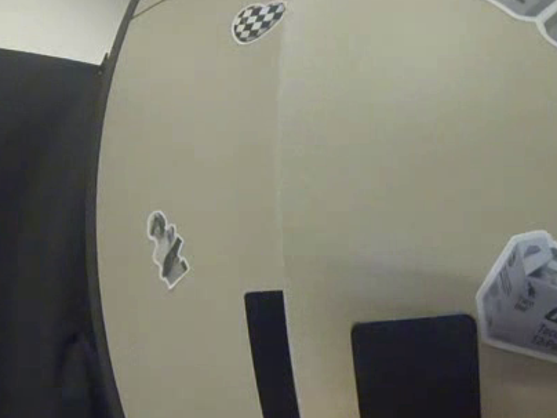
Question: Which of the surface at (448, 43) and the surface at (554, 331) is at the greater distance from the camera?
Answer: surface at (448, 43)

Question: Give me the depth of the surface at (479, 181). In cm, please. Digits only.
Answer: 13.1

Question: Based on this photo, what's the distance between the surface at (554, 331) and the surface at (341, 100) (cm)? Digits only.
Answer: 11.7

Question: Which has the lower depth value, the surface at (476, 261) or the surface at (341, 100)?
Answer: surface at (476, 261)

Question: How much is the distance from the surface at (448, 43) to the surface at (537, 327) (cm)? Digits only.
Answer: 11.8

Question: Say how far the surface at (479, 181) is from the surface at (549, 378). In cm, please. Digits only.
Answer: 7.7

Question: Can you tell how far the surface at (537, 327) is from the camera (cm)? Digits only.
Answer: 11.5

